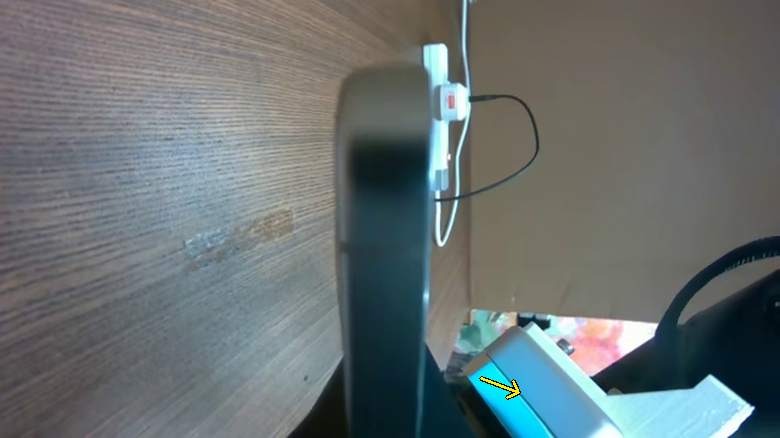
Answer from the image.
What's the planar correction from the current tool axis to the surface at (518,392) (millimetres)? Lining the jaws up with the surface at (518,392) requires a translation of 37 millimeters to the right and 19 millimeters down.
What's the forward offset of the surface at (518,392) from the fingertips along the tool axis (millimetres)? The along-axis distance from the fingertips to the surface at (518,392) works out to 7 millimeters.
